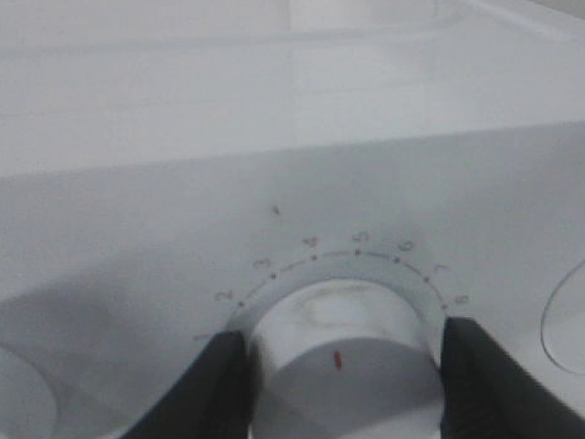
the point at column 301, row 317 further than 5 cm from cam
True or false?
true
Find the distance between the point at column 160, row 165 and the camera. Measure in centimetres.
10.9
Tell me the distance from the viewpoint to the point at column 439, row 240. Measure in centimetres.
12.3
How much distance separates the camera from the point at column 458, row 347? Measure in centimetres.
10.6
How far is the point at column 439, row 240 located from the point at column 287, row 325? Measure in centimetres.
3.4
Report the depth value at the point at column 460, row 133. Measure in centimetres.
11.5
